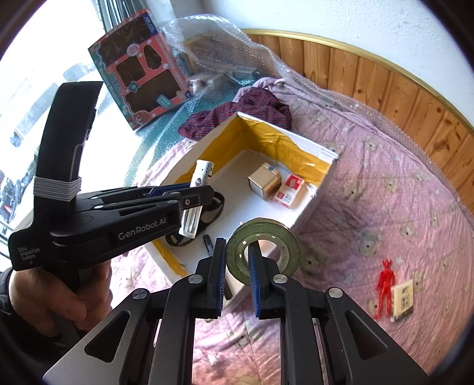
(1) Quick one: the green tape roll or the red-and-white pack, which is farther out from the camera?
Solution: red-and-white pack
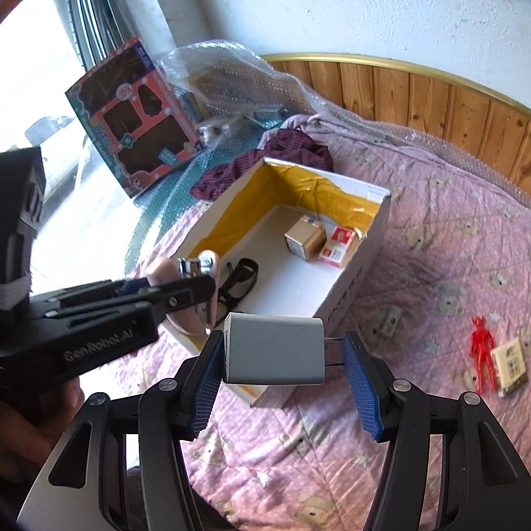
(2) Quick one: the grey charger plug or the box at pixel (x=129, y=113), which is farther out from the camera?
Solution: box
